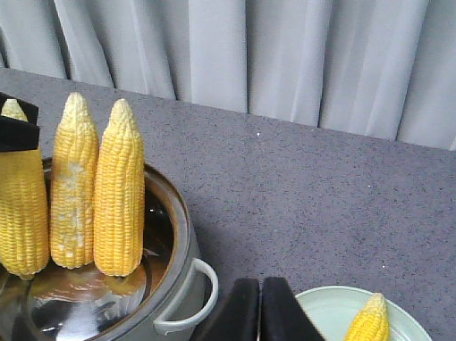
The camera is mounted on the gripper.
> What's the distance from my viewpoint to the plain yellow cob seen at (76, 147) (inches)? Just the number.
17.2
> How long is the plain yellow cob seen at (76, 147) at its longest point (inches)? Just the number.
7.1
